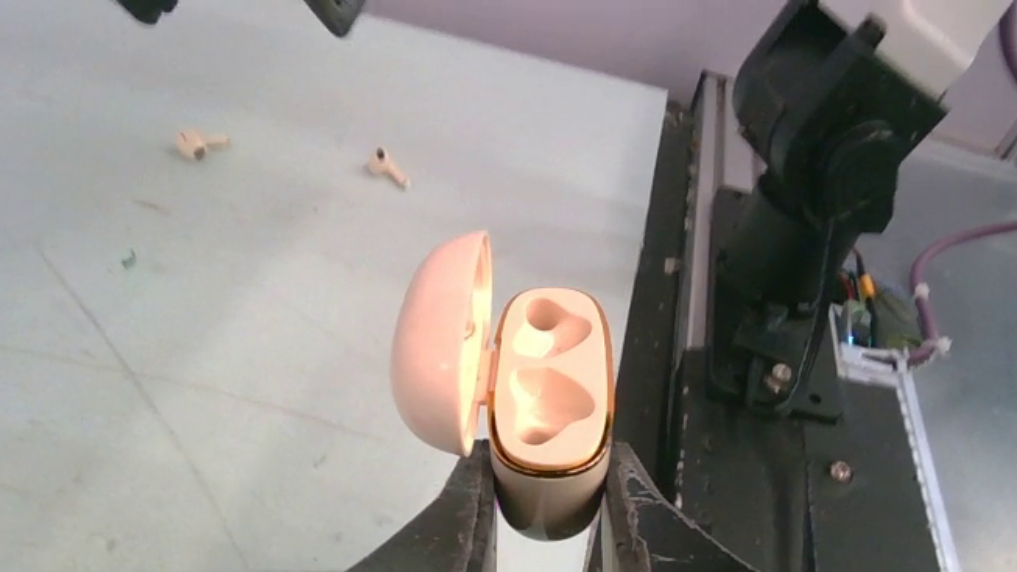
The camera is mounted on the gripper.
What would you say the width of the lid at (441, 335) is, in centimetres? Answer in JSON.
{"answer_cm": 1.7}
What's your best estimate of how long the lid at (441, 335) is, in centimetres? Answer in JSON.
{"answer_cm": 3.8}
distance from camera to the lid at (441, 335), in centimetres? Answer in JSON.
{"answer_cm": 11.1}
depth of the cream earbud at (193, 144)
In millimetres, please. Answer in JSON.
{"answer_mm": 394}
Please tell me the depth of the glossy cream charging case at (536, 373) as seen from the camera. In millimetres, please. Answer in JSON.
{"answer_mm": 123}
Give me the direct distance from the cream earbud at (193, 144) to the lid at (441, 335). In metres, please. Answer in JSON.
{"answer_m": 0.372}
